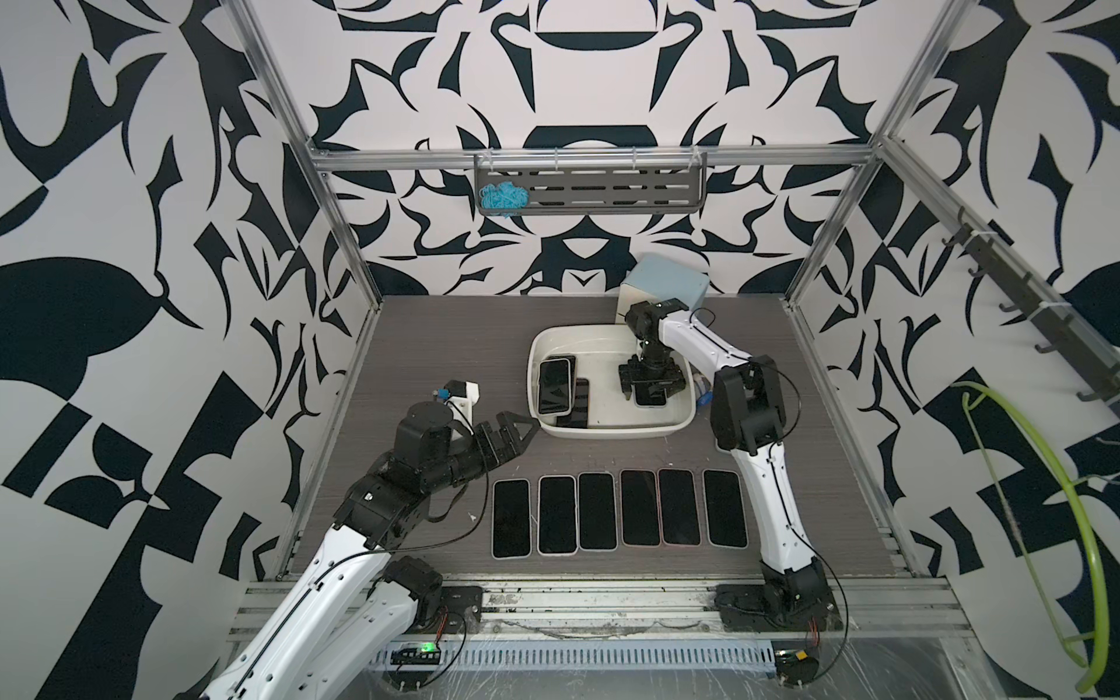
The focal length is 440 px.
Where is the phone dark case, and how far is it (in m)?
(641, 525), 0.835 m
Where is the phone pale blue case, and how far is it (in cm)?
(511, 499), 86.8 cm
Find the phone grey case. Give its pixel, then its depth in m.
(597, 528), 0.824 m
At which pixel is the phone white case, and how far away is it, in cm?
(557, 494), 87.7 cm
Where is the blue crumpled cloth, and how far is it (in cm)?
(505, 196), 92.3 cm
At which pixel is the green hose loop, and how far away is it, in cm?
(966, 385), 72.3 cm
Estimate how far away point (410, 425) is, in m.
0.528
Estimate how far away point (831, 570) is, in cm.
68.9
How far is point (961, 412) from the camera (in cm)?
72.7
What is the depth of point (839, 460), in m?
0.937
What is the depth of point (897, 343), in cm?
87.1
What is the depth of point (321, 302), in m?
1.019
